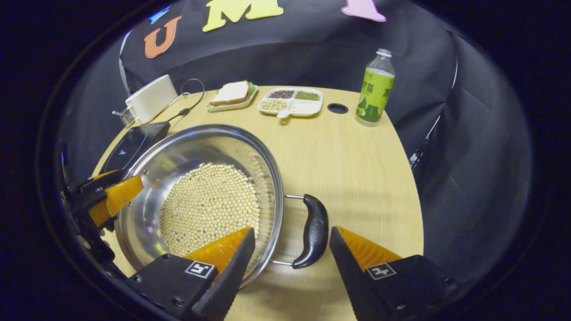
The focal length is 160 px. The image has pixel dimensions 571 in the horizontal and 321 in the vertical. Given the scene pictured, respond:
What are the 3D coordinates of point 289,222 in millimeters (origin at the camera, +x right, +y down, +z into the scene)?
(4, 92, 197)

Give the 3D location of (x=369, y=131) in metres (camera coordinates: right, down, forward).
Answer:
(0.183, -0.076, 0.313)

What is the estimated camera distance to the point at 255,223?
0.194 m

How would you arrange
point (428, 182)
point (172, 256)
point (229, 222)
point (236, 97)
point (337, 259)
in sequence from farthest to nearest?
point (428, 182) > point (236, 97) > point (229, 222) > point (337, 259) > point (172, 256)

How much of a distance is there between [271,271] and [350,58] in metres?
0.720

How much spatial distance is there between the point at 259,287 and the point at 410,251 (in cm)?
21.0

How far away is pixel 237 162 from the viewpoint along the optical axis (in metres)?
0.249

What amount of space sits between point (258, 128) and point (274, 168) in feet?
0.689

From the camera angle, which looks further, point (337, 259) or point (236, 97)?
point (236, 97)

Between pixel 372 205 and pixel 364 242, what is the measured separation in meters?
0.119

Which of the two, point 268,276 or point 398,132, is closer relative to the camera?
point 268,276

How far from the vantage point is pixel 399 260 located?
5.8cm

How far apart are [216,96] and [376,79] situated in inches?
17.33

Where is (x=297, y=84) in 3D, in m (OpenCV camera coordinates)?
(0.047, -0.364, 0.603)

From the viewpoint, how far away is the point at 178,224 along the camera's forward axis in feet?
0.639

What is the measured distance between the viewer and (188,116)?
438 millimetres

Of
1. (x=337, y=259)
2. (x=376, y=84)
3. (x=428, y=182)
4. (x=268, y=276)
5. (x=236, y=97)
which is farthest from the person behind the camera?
(x=428, y=182)

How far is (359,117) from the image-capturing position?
32.5 cm

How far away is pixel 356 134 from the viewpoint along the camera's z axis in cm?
30.6

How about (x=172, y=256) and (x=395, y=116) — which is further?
(x=395, y=116)

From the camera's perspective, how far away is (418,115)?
514 millimetres

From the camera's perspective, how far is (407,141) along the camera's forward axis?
0.651 m

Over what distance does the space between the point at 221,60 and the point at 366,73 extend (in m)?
0.615
